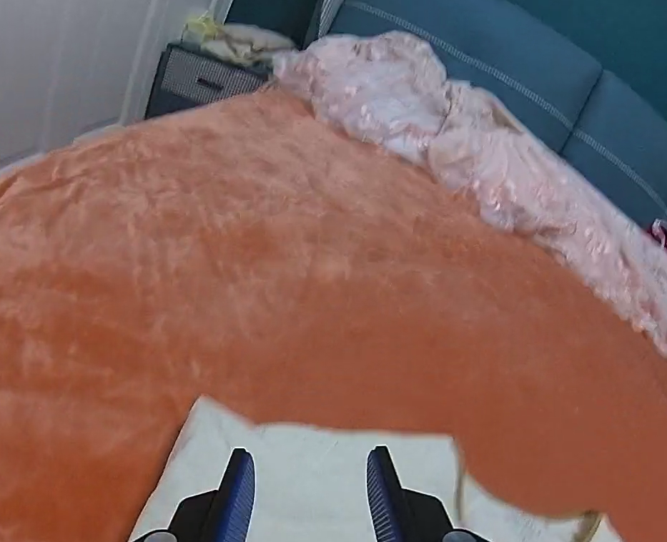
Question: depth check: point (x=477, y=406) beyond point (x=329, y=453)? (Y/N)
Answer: Y

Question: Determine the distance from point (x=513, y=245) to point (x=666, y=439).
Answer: approximately 0.528 meters

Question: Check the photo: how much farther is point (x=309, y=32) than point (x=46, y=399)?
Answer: approximately 1.170 meters

